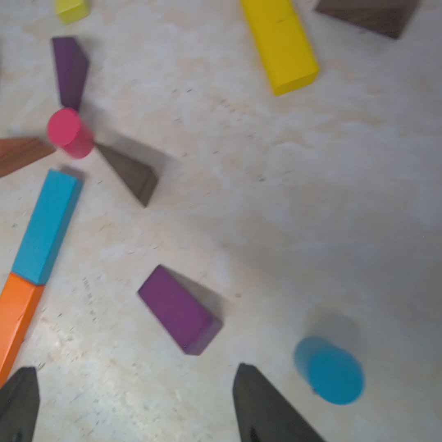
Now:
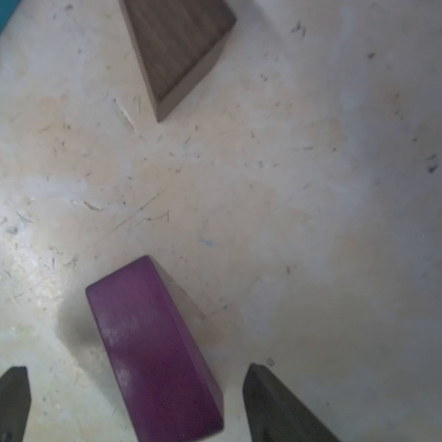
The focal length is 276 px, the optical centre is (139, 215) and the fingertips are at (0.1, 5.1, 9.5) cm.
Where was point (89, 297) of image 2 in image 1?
[137, 290]
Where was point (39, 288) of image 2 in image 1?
[116, 301]
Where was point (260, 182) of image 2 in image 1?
[194, 214]
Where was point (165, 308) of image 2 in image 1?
[176, 287]
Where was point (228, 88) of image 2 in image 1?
[167, 184]
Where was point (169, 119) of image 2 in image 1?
[149, 205]
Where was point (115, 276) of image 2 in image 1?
[146, 276]
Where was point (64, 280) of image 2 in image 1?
[126, 293]
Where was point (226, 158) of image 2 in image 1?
[177, 210]
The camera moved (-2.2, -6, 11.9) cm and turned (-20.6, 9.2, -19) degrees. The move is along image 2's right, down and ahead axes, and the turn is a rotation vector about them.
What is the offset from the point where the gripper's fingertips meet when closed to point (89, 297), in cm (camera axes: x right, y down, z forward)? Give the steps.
Match in image 1: (137, 290)
Lens distortion: small
With the camera's turn undone = (137, 290) rotated by (20.6, -9.2, 19) degrees = (85, 179)
Disparity in y = 179 − 297 = -118 px
Pixels from centre = 179 − 215 = -36 px
Depth = (focal length × move down − pixels from centre × move ahead) ÷ disparity = (276 × (-6) − (-36) × 11.9) ÷ (-118) = (-1656 − (-428.4)) ÷ (-118) = -1227.6 ÷ (-118) = 10.4 cm
Right of the camera ≈ -1.9 cm
Down from the camera ≈ 2.9 cm
From the fingertips = (right, down, depth) − fingertips = (-1.9, 2.9, 10.4) − (0.1, 5.1, 9.5) = (-2.0, -2.2, 0.9) cm
Would the fingertips close on that exact spot? no
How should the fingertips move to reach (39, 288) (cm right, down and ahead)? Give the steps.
Match in image 1: (116, 301)
Lens distortion: small
With the camera's turn undone = (116, 301) rotated by (20.6, -9.2, 19) degrees = (62, 182)
Disparity in y = 182 − 288 = -106 px
Pixels from centre = 182 − 215 = -33 px
Depth = (focal length × move down − pixels from centre × move ahead) ÷ disparity = (276 × (-6) − (-33) × 11.9) ÷ (-106) = (-1656 − (-392.7)) ÷ (-106) = -1263.3 ÷ (-106) = 11.9 cm
Right of the camera ≈ -4.3 cm
Down from the camera ≈ 3.0 cm
From the fingertips = (right, down, depth) − fingertips = (-4.3, 3.0, 11.9) − (0.1, 5.1, 9.5) = (-4.4, -2.1, 2.4) cm
Would the fingertips close on that exact spot? no
